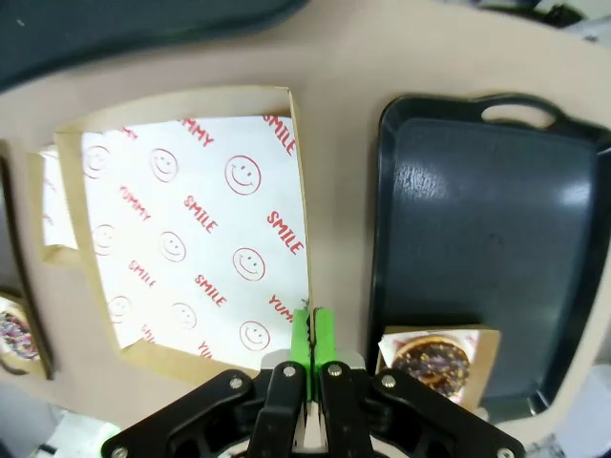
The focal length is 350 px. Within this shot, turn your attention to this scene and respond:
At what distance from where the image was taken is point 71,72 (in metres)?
0.308

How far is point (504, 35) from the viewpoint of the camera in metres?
0.265

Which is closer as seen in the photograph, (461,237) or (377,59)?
(377,59)

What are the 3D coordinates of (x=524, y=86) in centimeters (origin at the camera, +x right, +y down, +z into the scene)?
(22.1, -15.3, 27.8)

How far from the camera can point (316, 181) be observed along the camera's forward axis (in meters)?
0.328

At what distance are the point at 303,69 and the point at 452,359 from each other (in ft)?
1.081

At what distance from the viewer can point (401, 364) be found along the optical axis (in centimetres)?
33.5

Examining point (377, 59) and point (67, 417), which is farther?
point (67, 417)

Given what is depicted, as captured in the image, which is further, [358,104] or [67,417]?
[67,417]

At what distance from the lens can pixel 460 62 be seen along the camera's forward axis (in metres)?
0.280

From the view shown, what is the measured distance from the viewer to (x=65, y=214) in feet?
1.177

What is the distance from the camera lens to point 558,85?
27.2 centimetres

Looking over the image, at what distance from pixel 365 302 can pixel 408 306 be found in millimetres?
47

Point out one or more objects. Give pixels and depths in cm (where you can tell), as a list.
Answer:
- empty paper-lined box [191,229]
- sprinkled chocolate donut [430,361]: 33.3 cm

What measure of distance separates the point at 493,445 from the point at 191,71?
359mm

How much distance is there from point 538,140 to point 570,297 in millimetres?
200

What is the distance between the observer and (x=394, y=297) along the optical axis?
0.352 metres

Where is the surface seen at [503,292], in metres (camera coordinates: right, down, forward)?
(0.219, 0.061, 0.341)
